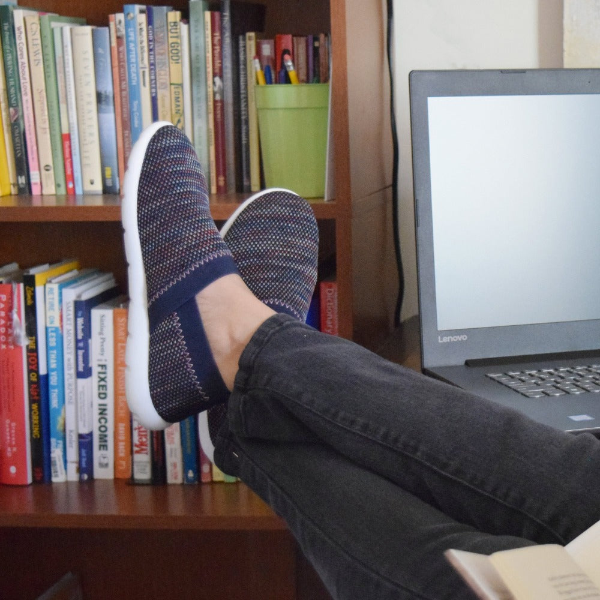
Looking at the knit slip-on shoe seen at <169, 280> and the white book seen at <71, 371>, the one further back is the white book.
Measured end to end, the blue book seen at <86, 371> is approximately 22 centimetres.
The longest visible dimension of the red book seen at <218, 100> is 20 centimetres.
